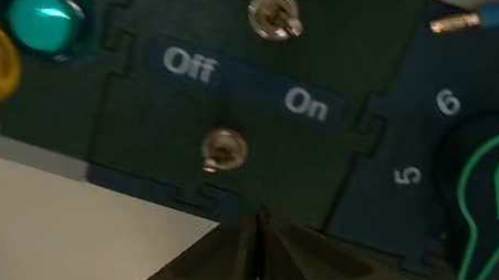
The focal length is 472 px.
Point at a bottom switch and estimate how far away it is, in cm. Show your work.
Location: (222, 150)
Edges: (201, 150), (247, 150)
Apparent span = 247 − 201 = 46 px
Actual span ≈ 1.8 cm
Depth = focal length × actual span ÷ apparent span = 472 × 1.8 ÷ 46 = 18.5 cm
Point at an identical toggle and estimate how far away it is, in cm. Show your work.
Location: (276, 15)
Edges: (248, 21), (298, 8)
Apparent span = √((298 − 248)² + (21 − 8)²) = 52 px
Actual span ≈ 1.8 cm
Depth = focal length × actual span ÷ apparent span = 472 × 1.8 ÷ 52 = 16.3 cm
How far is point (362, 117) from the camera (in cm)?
18.1
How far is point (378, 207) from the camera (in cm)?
19.4
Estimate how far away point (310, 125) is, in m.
0.182
